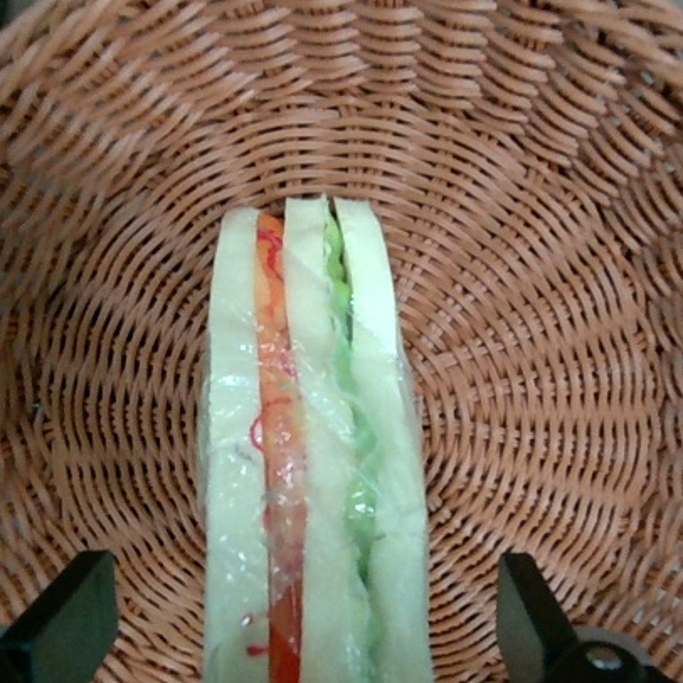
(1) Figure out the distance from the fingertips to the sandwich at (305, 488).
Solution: 0.033 m
